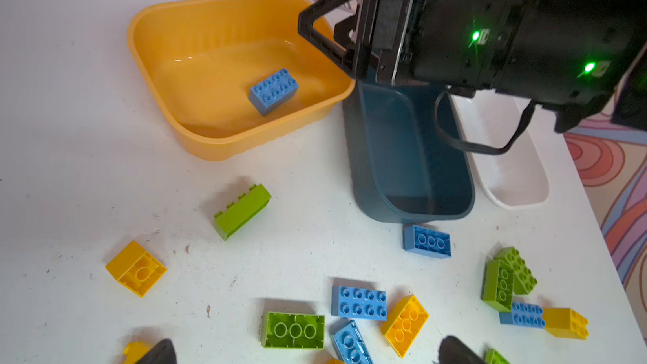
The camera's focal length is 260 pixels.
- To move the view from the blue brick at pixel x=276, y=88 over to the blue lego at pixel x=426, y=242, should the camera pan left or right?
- right
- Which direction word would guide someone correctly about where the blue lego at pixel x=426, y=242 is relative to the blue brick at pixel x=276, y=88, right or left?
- right
